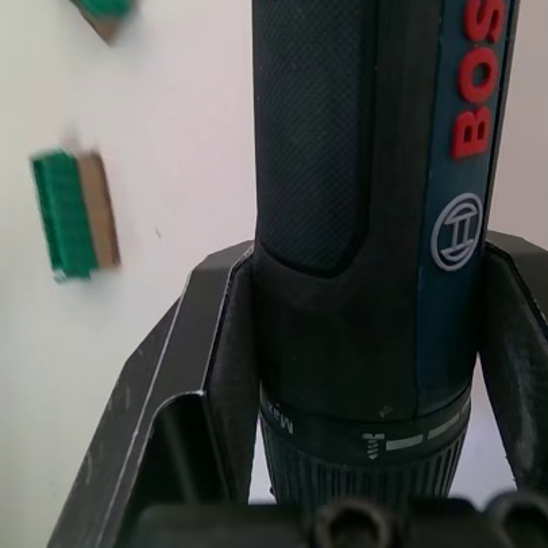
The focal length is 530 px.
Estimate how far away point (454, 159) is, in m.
0.068
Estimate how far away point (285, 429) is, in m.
0.087
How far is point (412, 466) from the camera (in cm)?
8.3
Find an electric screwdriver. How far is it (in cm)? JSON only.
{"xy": [385, 0], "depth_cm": 6.1}
